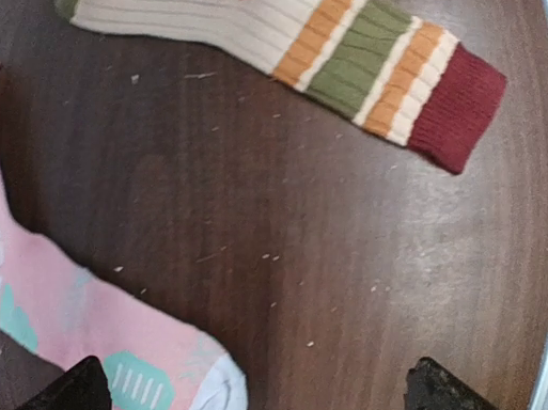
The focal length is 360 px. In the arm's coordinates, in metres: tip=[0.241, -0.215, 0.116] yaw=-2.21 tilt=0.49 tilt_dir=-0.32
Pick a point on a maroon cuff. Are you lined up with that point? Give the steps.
Maroon cuff: at (456, 114)
Going straight down, the gripper lands at: (288, 297)
Gap right in the picture ≈ 0.097 m
Gap up in the picture ≈ 0.103 m
Picture right, in the arm's axes = (cos(yaw), sin(yaw)) = (cos(-2.21), sin(-2.21)) = (-0.597, -0.803)
Picture up, in the arm's axes = (-sin(yaw), cos(yaw)) = (0.803, -0.597)
Move = gap right × picture right + gap up × picture up = 0.097 × (-0.597, -0.803) + 0.103 × (0.803, -0.597) = (0.025, -0.139) m
Goal = tip + move = (0.241, -0.215) + (0.025, -0.139) = (0.266, -0.354) m
Distance to move = √(0.025² + (-0.139)²) = 0.141 m
Lined up (within 0.02 m)? 0.141 ≥ 0.02, so no
